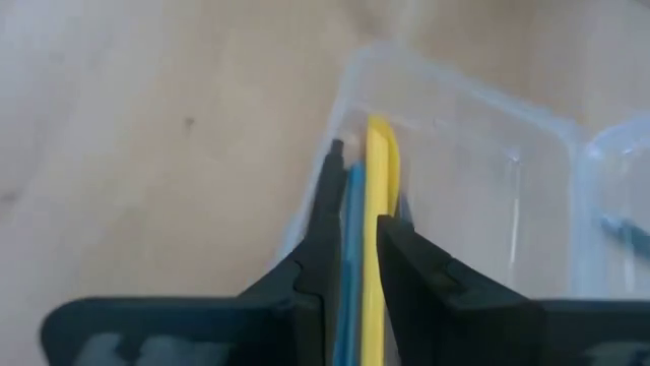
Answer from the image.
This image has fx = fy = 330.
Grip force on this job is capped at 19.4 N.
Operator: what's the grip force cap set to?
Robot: The grip force cap is 19.4 N.
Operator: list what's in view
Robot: black gripper fingers, clear plastic bins, yellow, blue and black pen-like items, light wood-look surface
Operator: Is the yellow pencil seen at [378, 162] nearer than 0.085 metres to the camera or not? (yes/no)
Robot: no
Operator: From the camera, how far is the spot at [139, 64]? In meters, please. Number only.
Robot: 0.160
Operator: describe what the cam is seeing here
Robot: A black two-finger gripper reaches over a clear plastic bin holding yellow, blue and black pen-like items, with another clear bin to the right on a light wood-look surface.
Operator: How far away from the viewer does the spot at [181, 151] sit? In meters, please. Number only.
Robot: 0.151
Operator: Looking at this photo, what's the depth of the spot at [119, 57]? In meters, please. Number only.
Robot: 0.159
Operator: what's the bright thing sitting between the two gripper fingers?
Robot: yellow pen-like stick
